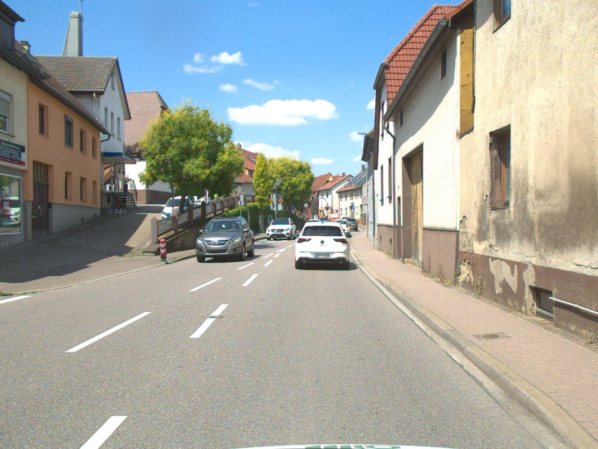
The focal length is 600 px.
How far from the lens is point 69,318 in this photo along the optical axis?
9.72 meters

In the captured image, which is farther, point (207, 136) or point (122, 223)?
point (122, 223)

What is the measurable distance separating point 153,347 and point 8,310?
5058 mm

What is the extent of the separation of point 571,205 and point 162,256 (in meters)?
17.9

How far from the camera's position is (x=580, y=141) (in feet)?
22.3

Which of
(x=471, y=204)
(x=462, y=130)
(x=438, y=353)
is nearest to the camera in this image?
(x=438, y=353)

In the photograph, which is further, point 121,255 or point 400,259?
point 121,255

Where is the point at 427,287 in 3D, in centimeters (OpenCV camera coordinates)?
(267, 125, 1250)

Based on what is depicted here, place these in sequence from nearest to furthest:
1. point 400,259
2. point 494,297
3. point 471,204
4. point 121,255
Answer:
point 494,297
point 471,204
point 400,259
point 121,255

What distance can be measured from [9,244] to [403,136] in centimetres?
1545

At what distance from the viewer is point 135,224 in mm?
35979

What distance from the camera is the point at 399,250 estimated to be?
2174 centimetres

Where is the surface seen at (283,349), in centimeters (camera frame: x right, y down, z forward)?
(-18, 142, 723)

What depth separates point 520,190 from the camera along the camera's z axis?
8644mm

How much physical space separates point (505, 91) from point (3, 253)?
18475 mm

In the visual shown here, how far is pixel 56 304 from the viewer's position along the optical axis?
11.5 m

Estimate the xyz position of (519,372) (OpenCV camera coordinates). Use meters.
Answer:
(2.09, 1.34, 5.65)

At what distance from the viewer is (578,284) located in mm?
6841

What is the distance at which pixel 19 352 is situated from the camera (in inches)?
284

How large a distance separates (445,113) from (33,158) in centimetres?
1894

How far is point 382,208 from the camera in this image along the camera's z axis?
28050 mm

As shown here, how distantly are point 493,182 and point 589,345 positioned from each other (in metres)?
4.01

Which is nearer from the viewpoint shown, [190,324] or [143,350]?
[143,350]
